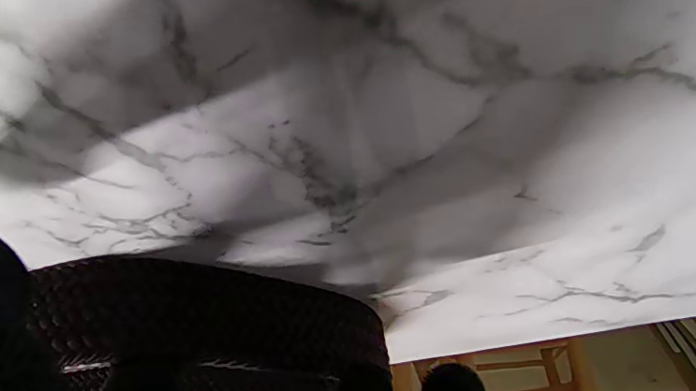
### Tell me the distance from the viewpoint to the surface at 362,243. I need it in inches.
Approx. 6.4 in

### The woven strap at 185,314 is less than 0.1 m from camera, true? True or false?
False

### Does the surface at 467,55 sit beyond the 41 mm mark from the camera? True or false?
True

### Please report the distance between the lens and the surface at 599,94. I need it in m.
Approx. 0.119 m

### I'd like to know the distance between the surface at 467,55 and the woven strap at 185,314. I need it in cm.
Approx. 9.8 cm

